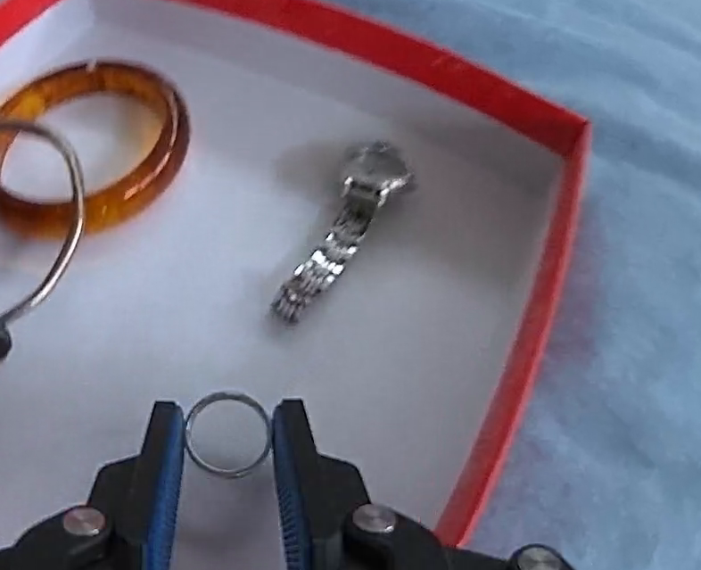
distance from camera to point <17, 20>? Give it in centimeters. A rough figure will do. 16
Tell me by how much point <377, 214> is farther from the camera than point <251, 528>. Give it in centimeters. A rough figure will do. 4
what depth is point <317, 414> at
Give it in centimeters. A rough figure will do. 14
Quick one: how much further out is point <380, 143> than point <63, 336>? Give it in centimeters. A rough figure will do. 4
